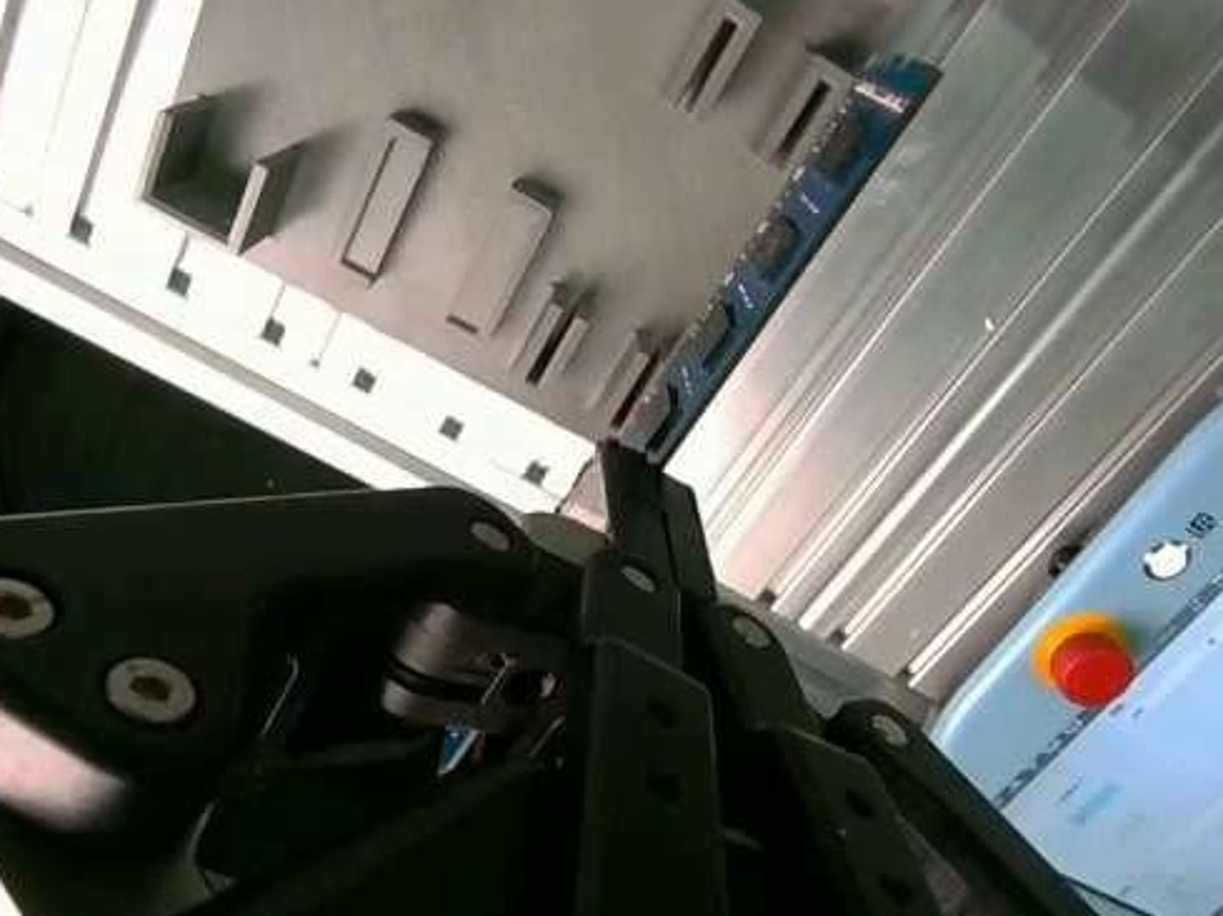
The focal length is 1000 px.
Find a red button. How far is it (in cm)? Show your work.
Location: (1091, 666)
Opposite edges: (1064, 641), (1117, 695)
Apparent size = √((1117 − 1064)² + (695 − 641)²) = 76 px
Actual size ≈ 2.9 cm
Depth = focal length × actual size / apparent size = 1000 × 2.9 / 76 = 38.2 cm
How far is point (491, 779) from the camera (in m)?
0.089
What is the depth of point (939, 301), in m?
0.373
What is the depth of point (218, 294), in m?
0.387
